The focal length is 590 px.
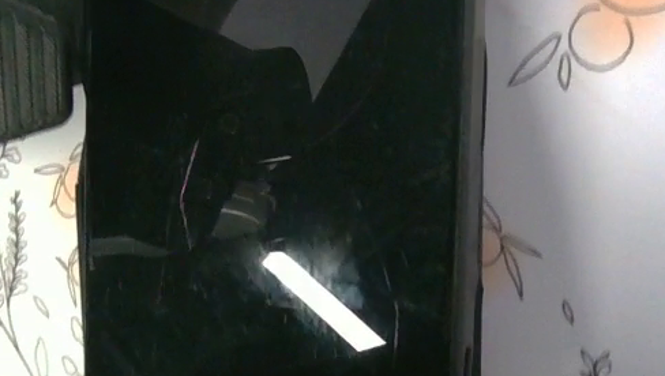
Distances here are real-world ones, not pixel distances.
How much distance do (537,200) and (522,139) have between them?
0.01 m

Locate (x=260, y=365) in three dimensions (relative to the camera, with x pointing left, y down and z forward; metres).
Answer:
(0.011, 0.027, 0.089)

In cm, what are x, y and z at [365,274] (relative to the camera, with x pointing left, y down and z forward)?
(-0.5, 1.3, 8.4)

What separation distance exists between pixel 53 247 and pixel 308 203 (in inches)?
3.06

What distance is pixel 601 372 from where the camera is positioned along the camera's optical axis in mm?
88

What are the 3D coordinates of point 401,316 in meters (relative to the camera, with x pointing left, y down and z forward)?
(-0.010, 0.018, 0.082)

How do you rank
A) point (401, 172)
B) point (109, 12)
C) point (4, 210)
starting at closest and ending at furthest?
point (401, 172) → point (109, 12) → point (4, 210)

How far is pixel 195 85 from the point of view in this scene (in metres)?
0.10

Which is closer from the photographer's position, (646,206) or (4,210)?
(646,206)

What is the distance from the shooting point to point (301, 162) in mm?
88

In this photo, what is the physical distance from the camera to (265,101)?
9.1 cm

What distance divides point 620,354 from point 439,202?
0.125ft

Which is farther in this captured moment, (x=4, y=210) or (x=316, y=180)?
(x=4, y=210)

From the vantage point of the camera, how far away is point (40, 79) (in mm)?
85

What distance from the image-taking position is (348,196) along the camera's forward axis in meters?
0.09

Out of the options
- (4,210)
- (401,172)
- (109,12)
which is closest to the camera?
(401,172)

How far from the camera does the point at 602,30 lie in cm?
9.0

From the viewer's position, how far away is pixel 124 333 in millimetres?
101

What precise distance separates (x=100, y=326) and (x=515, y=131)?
79mm

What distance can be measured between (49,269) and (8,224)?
0.02 meters

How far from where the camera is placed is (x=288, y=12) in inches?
3.58

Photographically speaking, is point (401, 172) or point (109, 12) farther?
point (109, 12)
